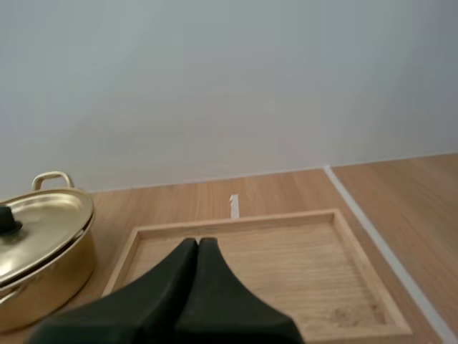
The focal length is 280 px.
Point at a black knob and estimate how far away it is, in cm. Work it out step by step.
Location: (10, 226)
Edges: (11, 209), (11, 233)
Apparent size = 233 - 209 = 24 px
Real size ≈ 2.4 cm
Depth = focal length * real size / apparent size = 280 * 2.4 / 24 = 28.0 cm
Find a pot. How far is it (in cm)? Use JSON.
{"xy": [46, 244], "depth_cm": 26.6}
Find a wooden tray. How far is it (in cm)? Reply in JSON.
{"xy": [303, 261], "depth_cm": 29.4}
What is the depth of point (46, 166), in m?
0.47
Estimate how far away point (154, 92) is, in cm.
41.2
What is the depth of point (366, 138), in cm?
46.1
